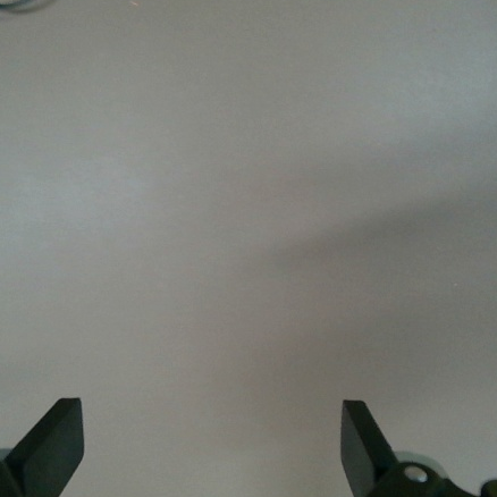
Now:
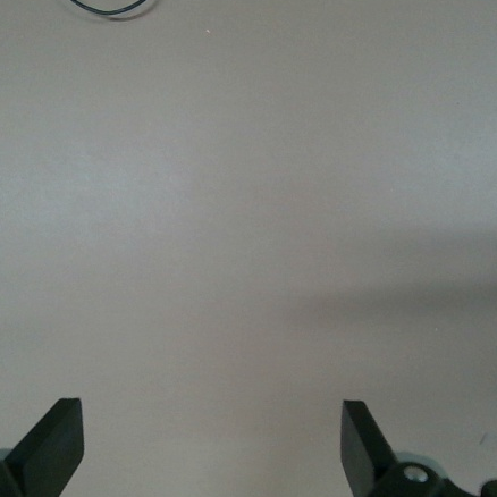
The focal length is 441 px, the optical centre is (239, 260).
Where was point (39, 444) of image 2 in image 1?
on the gripper
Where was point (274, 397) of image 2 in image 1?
[296, 395]
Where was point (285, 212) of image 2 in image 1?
[266, 194]
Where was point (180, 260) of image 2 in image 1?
[162, 271]
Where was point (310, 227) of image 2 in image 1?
[297, 204]
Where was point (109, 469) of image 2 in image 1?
out of view
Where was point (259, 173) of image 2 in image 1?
[228, 155]
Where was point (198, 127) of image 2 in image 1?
[147, 118]
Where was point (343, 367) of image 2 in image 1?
[363, 346]
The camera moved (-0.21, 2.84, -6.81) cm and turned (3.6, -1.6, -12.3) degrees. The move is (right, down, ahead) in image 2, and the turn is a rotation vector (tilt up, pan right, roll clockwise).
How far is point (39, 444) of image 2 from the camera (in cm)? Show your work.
Same point in image 1: it moves with the camera, so can't triangulate
Depth by eye ≈ 12.2 cm
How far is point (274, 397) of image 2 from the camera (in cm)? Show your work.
Same point in image 1: (296, 395)
Lens distortion: small
Without the rotation = (296, 395) rotated by (-3.6, 1.6, 12.3) degrees = (276, 437)
Parallax in y = 437 − 397 = 40 px
Pixels from centre = 437 − 260 = 177 px
Depth = (focal length × move down − pixels from centre × move ahead) ÷ parallax = (441 × 2.84 − 177 × (-6.81)) ÷ 40 = (1252.44 − (-1205.37)) ÷ 40 = 2457.81 ÷ 40 = 61.4 cm
